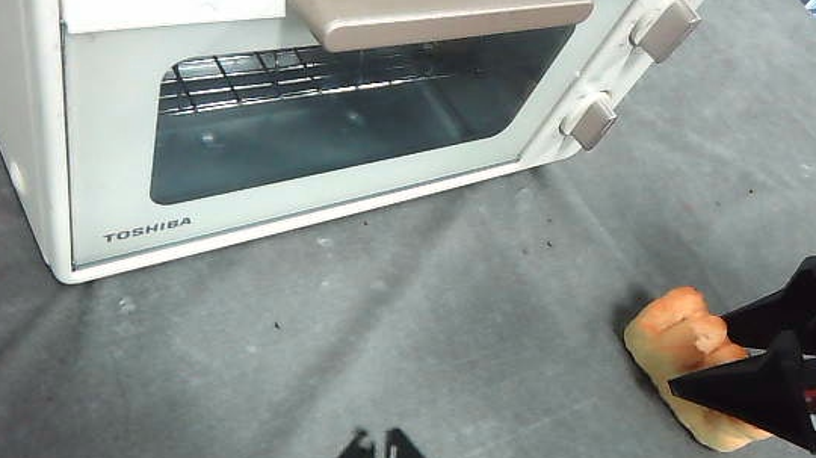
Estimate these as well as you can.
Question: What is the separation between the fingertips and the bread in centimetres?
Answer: 34.1

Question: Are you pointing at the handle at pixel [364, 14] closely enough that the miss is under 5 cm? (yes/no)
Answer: no

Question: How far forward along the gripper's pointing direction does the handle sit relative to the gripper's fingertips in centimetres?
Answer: 13.5

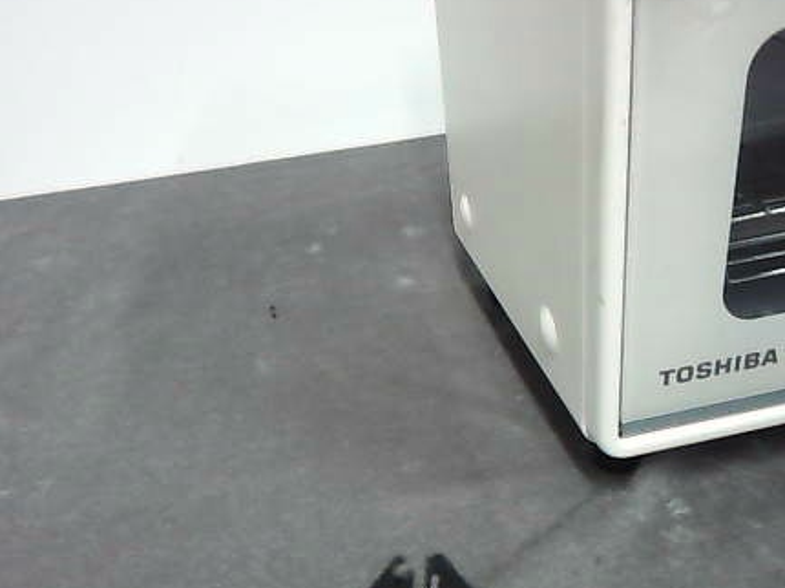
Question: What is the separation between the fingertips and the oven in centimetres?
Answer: 15.7

